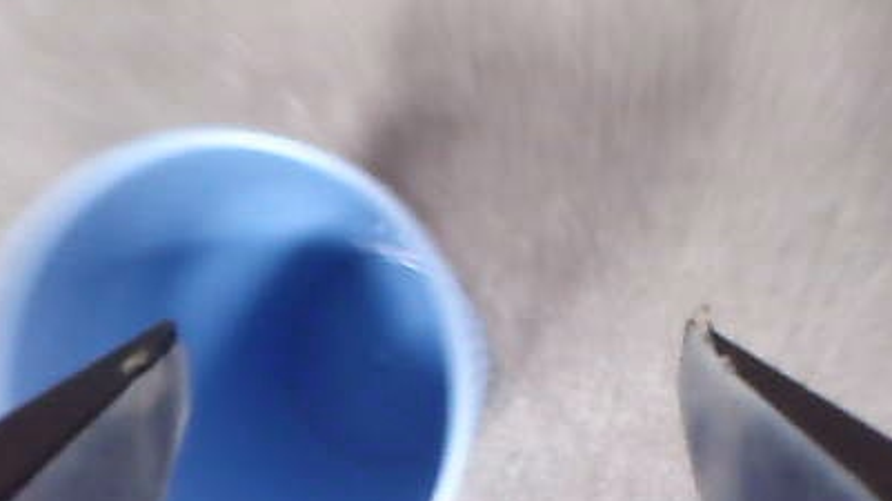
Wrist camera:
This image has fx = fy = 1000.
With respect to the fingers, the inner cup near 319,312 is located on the left.
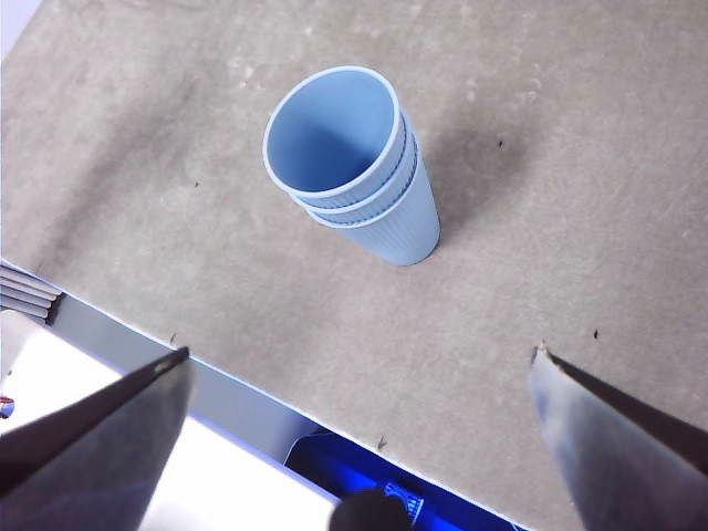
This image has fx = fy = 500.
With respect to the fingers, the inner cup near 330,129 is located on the left.
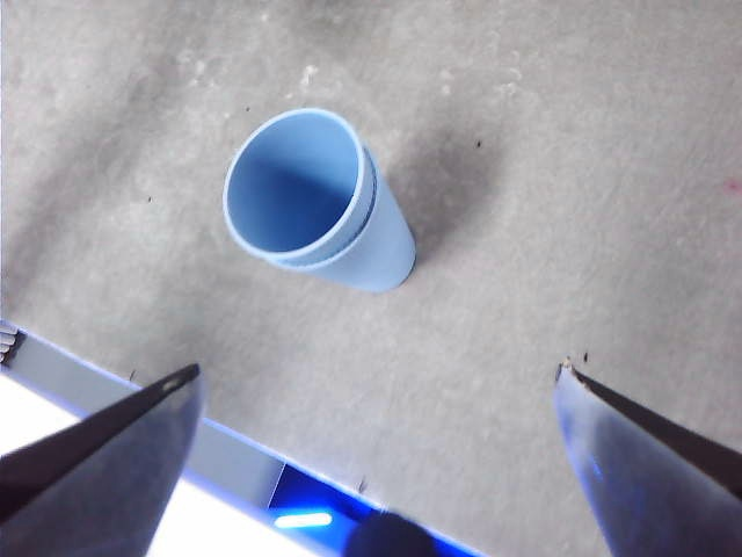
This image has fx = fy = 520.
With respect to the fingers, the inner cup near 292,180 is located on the left.
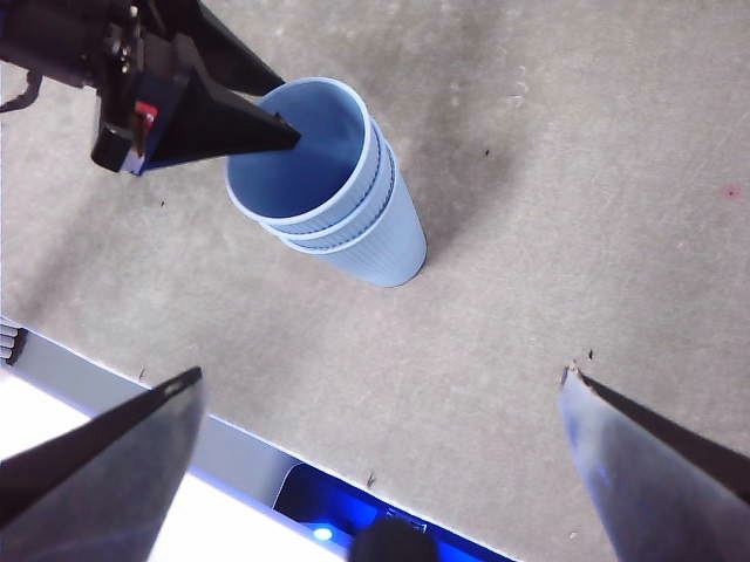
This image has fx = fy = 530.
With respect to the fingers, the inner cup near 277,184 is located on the left.
